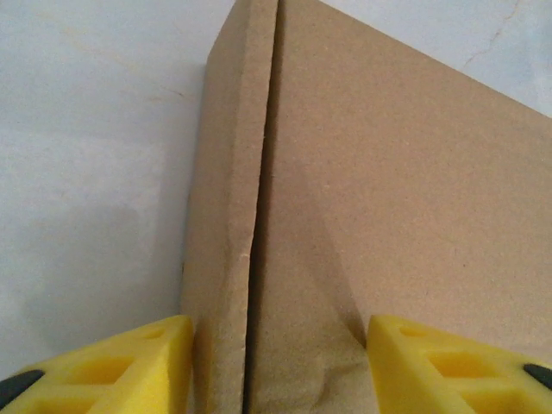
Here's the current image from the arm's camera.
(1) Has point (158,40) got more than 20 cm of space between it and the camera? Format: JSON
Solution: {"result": false}
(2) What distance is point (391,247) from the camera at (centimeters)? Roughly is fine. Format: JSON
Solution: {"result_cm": 10}
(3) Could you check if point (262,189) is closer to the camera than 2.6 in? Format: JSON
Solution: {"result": false}
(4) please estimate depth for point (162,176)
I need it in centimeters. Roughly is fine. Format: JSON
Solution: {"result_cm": 12}
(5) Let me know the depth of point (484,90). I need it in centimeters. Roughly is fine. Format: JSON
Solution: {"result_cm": 14}
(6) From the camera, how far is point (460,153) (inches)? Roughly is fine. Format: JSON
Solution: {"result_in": 5}
